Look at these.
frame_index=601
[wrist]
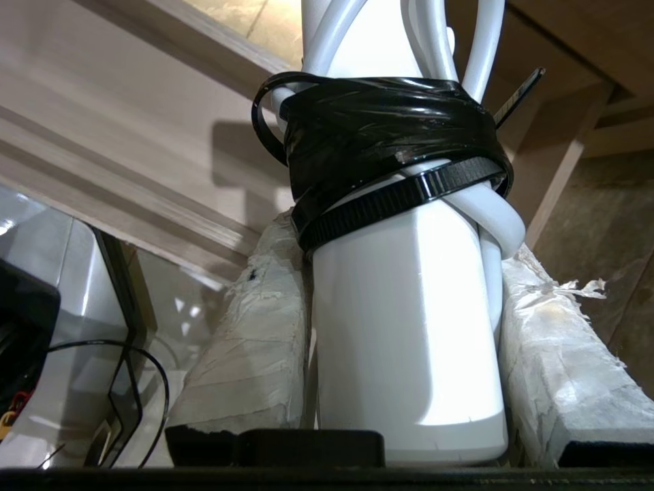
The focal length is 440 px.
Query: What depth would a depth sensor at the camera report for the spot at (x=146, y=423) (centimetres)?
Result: 66.3 cm
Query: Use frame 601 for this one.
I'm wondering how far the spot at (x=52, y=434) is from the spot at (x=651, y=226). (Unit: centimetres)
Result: 80.1 cm
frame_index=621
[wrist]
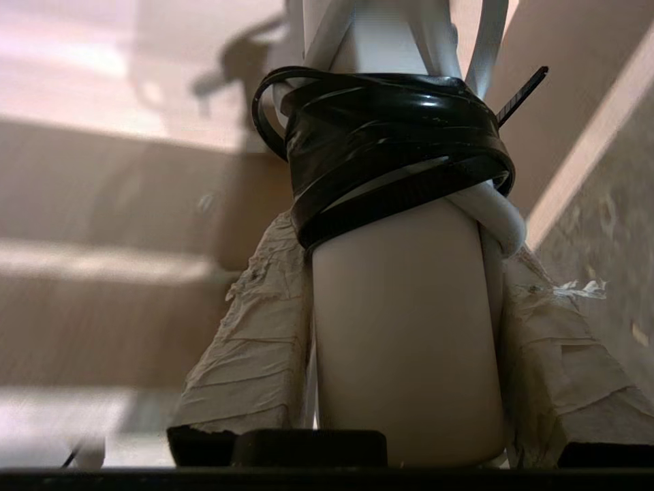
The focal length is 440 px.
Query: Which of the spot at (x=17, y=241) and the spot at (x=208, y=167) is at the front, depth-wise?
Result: the spot at (x=17, y=241)
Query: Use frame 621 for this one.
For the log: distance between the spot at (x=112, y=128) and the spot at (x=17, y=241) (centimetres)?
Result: 10.0 cm
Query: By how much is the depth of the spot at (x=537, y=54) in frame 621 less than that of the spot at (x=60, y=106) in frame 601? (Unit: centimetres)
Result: 28.2 cm
